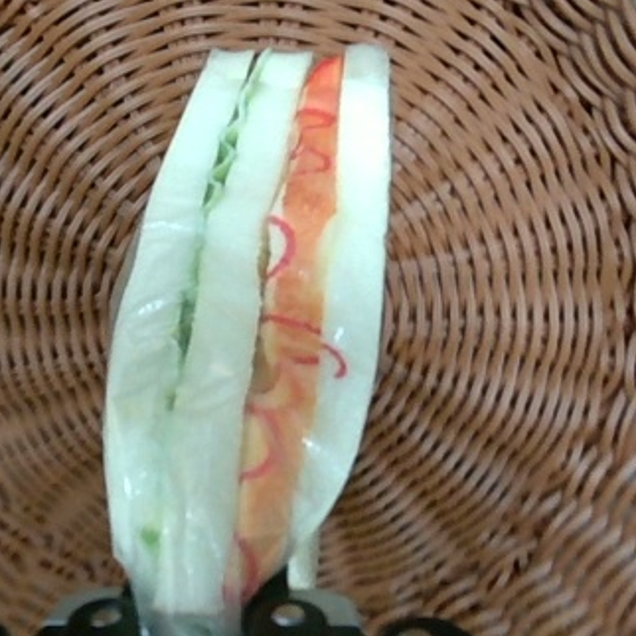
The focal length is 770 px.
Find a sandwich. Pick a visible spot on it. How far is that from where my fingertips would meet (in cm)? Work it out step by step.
Where the fingertips would meet: at (221, 558), depth ≈ 16.3 cm
Sandwich: at (253, 362), depth ≈ 14.3 cm
Ahead = object depth - fingertip depth = 14.3 - 16.3 = -2.0 cm
Right of the fingertips ≈ 0.8 cm
Down from the fingertips ≈ -4.3 cm
Straight-line distance = √(ahead² + right² + down²) = √((-2.0)² + 0.8² + (-4.3)²) = 4.8 cm
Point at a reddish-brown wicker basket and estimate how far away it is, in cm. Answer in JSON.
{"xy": [589, 222], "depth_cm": 22.2}
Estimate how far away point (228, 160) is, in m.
0.162
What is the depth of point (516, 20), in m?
0.214
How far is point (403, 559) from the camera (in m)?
0.249
